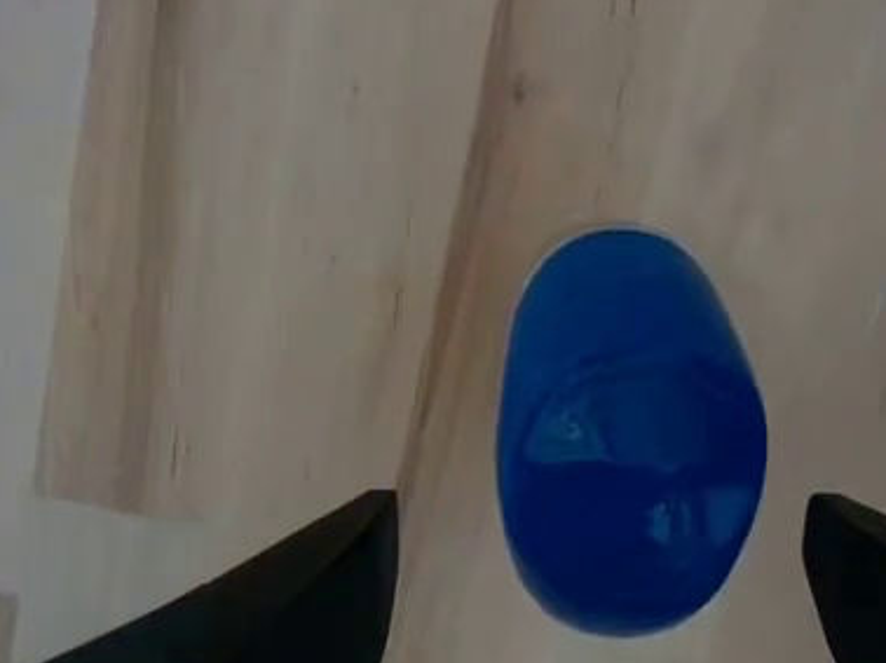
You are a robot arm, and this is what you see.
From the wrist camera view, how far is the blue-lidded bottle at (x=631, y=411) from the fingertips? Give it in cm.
roughly 1.8 cm

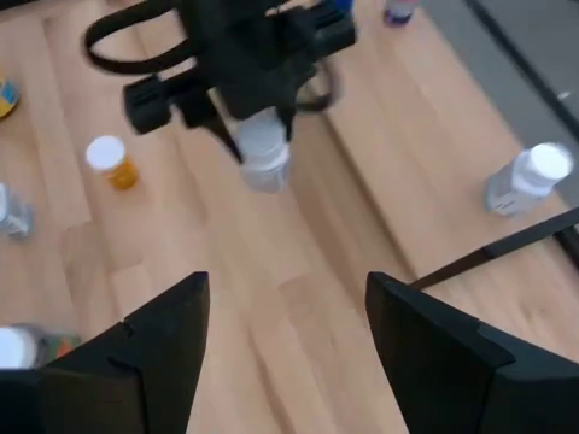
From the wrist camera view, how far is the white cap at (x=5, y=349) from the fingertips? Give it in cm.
roughly 33.0 cm

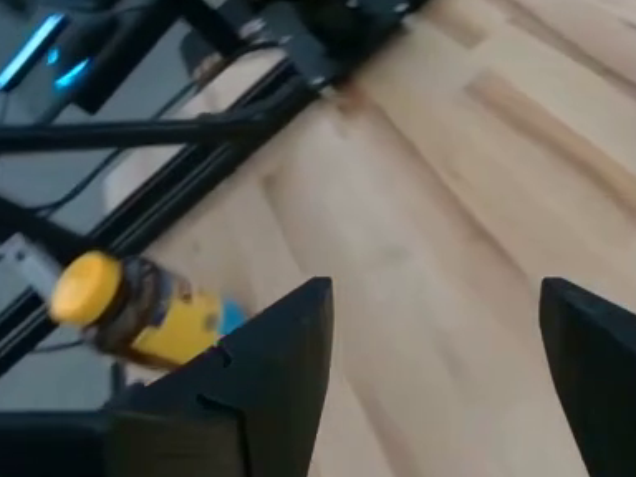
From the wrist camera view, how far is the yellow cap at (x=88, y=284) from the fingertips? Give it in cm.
roughly 31.7 cm

